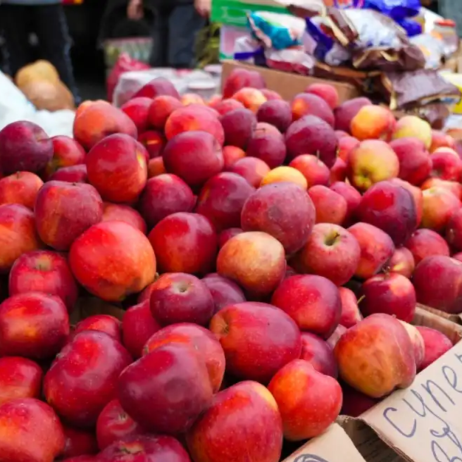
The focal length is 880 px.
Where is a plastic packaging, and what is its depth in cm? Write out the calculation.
Position in the image: (375, 41)
Edges: (328, 13), (422, 67)
Size in the image = √((422 − 328)² + (67 − 13)²) = 108 px
Physical size ≈ 18.3 cm
Depth = focal length × physical size / size in the image = 880 × 18.3 / 108 = 149.1 cm
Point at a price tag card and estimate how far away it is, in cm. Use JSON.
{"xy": [460, 417], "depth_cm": 78.6}
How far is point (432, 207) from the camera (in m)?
1.044
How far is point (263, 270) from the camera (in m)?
0.812
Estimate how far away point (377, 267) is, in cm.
90.9
